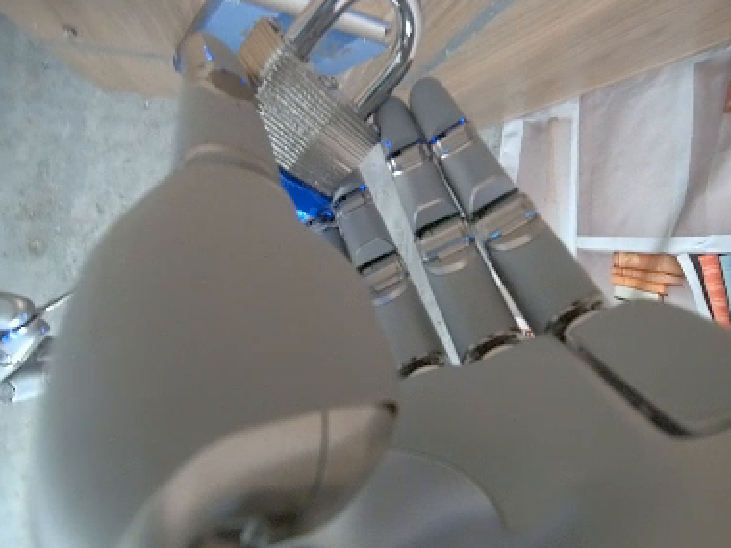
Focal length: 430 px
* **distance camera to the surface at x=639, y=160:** 55.9 centimeters
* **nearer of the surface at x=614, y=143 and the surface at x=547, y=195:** the surface at x=614, y=143
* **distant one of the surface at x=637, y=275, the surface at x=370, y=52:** the surface at x=637, y=275
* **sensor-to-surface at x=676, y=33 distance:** 41.8 centimeters
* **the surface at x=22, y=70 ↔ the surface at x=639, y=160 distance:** 96.8 centimeters
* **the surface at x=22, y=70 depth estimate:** 71.3 centimeters
